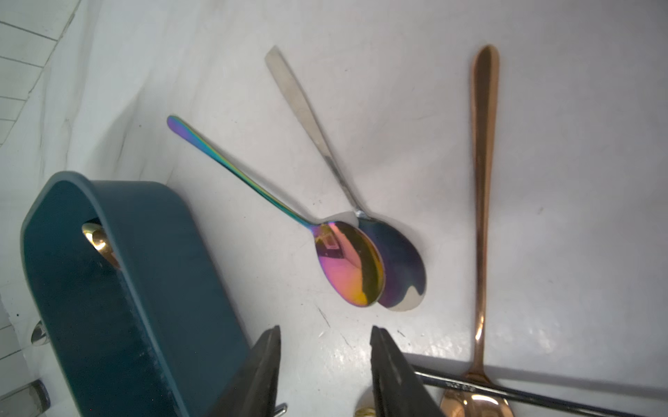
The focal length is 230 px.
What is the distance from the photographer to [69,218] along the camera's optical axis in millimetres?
206

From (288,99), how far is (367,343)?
160 millimetres

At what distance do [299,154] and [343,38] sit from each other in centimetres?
6.8

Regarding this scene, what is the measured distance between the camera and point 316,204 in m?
0.16

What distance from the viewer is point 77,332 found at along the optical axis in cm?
21.8

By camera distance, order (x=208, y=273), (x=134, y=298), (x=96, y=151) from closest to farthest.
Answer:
(x=134, y=298) < (x=208, y=273) < (x=96, y=151)

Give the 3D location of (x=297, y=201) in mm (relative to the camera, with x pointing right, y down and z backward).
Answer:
(-19, -4, -162)

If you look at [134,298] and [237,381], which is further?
[134,298]

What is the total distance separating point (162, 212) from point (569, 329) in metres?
0.25

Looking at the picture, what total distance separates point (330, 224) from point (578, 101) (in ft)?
0.41

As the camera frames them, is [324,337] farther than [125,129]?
No

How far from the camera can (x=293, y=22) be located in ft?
0.47

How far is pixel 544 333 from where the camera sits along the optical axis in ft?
0.38

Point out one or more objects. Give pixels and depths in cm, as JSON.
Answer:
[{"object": "rainbow spoon", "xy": [347, 269], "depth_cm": 13.2}, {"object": "rose-gold spoon", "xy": [482, 180], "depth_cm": 11.6}, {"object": "plain silver spoon", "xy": [401, 274], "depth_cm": 12.6}]

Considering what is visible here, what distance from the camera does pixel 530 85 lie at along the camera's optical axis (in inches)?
4.11

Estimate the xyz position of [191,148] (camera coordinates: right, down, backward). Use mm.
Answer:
(-111, -47, -194)

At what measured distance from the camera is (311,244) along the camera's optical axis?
0.533 feet

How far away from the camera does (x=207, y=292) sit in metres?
0.18
